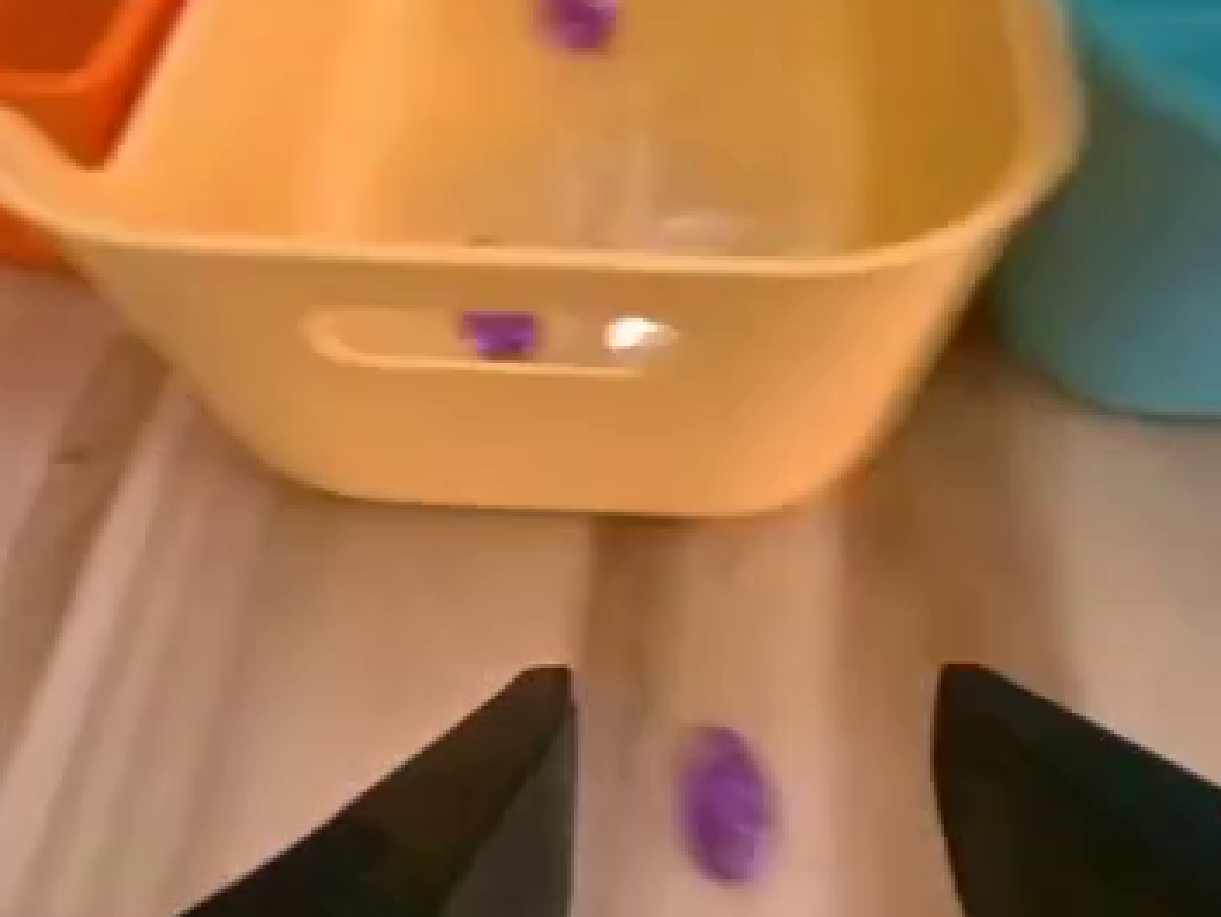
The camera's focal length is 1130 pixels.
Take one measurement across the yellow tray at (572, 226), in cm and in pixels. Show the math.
Actual size ≈ 12.4 cm
Opposite edges: (5, 207), (1029, 207)
Apparent size = 1029 − 5 = 1024 px
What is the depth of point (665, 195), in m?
0.240
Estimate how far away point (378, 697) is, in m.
0.186
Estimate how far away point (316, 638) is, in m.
0.191
